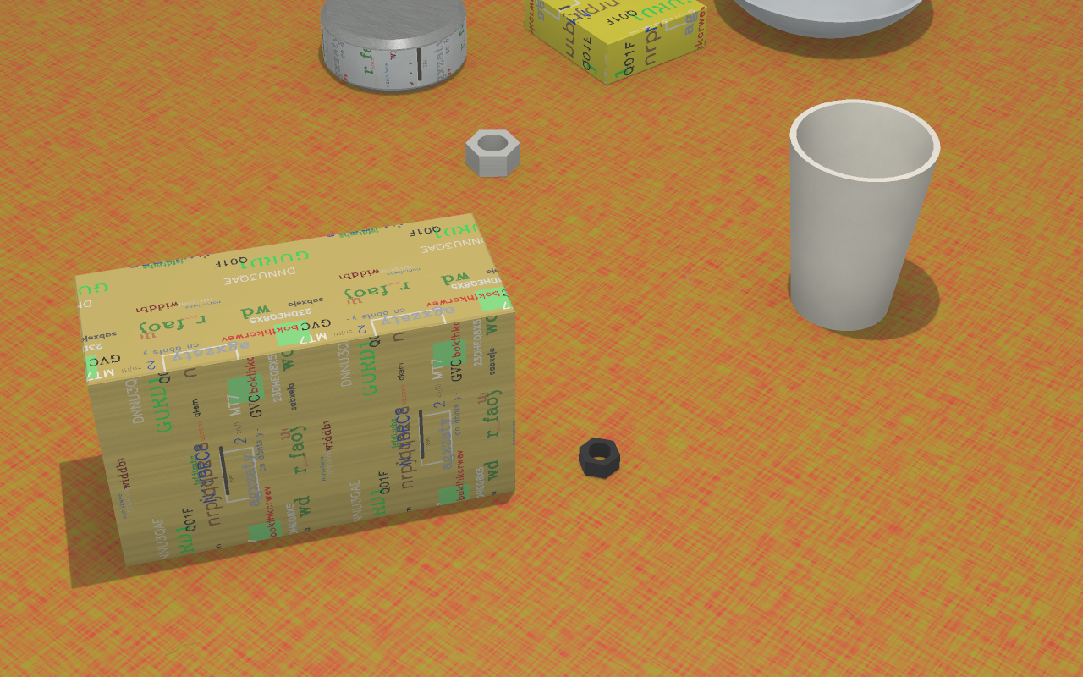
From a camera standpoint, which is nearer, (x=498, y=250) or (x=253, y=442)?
(x=253, y=442)

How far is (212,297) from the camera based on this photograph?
0.679 m

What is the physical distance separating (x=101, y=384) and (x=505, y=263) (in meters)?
0.273

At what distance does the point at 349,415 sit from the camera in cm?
68.5

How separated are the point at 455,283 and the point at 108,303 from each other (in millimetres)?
138

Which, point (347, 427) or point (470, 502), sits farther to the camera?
point (470, 502)

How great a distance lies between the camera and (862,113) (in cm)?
81.0

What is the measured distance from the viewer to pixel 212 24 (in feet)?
3.430

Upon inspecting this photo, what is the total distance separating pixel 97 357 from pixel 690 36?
19.15 inches

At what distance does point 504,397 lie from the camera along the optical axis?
70.2 cm

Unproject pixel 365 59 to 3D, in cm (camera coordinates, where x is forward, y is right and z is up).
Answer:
(97.1, -10.1, 15.9)

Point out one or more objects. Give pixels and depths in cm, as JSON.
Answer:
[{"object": "box", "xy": [299, 384], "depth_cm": 66.7}]

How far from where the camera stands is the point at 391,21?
98.0 centimetres

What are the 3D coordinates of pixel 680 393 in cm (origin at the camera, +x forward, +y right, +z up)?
(78.9, 6.4, -2.6)

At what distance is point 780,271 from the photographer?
0.861 metres

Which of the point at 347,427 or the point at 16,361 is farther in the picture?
the point at 16,361

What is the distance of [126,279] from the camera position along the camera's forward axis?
687mm

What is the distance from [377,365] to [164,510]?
0.107 m
